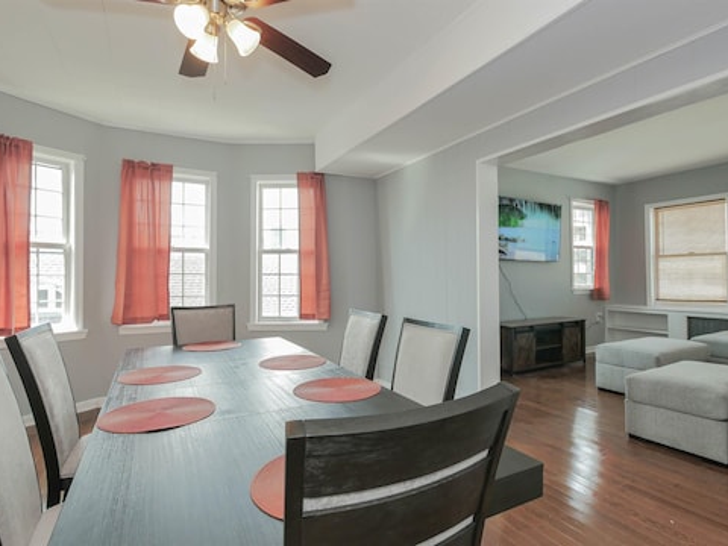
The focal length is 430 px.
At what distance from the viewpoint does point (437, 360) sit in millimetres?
1833

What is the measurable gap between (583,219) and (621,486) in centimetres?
467

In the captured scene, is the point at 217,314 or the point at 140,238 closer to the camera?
the point at 217,314

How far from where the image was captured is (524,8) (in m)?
1.96

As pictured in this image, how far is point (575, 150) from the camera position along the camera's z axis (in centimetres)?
467

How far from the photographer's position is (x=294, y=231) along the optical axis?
475cm

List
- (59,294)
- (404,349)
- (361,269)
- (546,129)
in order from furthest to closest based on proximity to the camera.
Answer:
(361,269), (59,294), (546,129), (404,349)

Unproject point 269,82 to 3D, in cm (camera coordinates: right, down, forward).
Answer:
(-70, -142, 322)

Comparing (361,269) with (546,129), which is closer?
(546,129)

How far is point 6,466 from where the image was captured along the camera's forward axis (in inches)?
43.2

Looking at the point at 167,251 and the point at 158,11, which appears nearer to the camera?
the point at 158,11

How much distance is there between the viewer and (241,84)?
325 centimetres

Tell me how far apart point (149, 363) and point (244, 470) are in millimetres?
1509

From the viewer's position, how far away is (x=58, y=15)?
7.92 feet

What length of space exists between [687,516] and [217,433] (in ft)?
7.52

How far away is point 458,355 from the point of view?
173cm

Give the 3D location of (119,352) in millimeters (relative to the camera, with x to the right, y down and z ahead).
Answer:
(-2304, 752, 4127)

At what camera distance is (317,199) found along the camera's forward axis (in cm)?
461

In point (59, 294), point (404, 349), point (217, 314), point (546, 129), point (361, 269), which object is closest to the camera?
point (404, 349)

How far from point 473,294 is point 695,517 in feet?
6.12

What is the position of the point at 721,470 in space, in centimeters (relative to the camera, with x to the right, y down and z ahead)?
(218, 121, 253)

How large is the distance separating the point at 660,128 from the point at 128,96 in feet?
15.6

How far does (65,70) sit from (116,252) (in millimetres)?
1621
